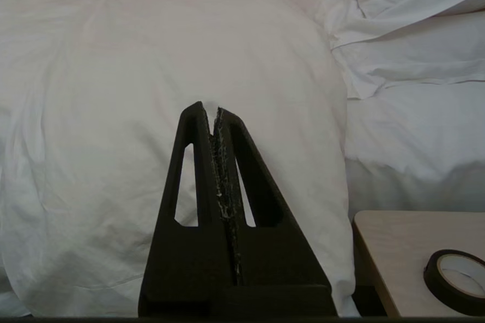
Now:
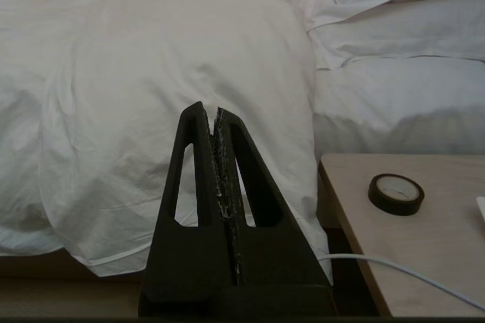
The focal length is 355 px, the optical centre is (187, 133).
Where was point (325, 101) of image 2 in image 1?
[356, 141]
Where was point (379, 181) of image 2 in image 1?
[440, 261]
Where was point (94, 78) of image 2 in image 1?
[68, 116]
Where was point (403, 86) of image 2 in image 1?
[452, 122]
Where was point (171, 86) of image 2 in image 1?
[165, 131]
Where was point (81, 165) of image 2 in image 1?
[50, 231]
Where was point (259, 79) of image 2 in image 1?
[279, 121]
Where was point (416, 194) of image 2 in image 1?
out of view
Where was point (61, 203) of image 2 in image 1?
[28, 273]
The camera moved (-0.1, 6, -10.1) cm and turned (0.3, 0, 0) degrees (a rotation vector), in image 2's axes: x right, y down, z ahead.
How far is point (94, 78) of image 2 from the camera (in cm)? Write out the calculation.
In image 1: (68, 116)
Lens distortion: small
With the camera's turn undone = (68, 116) rotated by (-0.3, 0, 0) degrees = (68, 118)
Disparity in y = 118 − 78 = 40 px
Pixels from centre = 118 − 133 = -15 px
Depth = (focal length × move down − pixels from centre × move ahead) ÷ disparity = (355 × 6 − (-15) × (-10.1)) ÷ 40 = (2130 − 151.5) ÷ 40 = 1978.5 ÷ 40 = 49.5 cm
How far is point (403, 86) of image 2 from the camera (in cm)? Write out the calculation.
In image 1: (452, 122)
Lens distortion: small
With the camera's turn undone = (452, 122) rotated by (-0.3, 0, 0) degrees = (452, 124)
Disparity in x = 452 − 403 = 49 px
Pixels from centre = 452 − 187 = 265 px
Depth = (focal length × move right − pixels from centre × move ahead) ÷ disparity = (355 × (-0.1) − 265 × (-10.1)) ÷ 49 = (-35.5 − (-2676.5)) ÷ 49 = 2641 ÷ 49 = 53.9 cm
